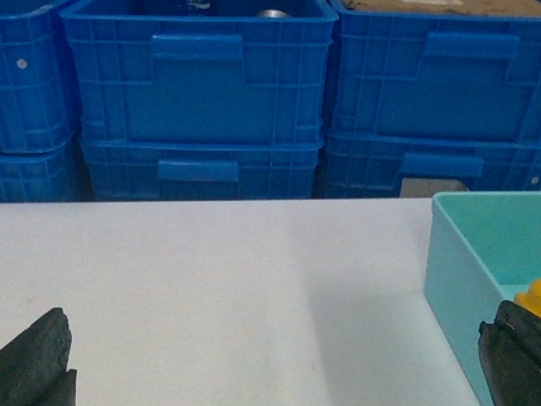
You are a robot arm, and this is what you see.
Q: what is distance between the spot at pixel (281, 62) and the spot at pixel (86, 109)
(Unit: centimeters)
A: 24.3 centimeters
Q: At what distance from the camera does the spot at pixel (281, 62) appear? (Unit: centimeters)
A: 59.2 centimeters
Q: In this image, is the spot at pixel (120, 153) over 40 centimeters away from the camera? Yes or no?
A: yes
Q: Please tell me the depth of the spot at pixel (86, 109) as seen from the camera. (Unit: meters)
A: 0.614 meters
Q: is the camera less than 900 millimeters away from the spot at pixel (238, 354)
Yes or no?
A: yes
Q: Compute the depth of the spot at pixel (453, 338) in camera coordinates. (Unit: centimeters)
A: 43.1 centimeters
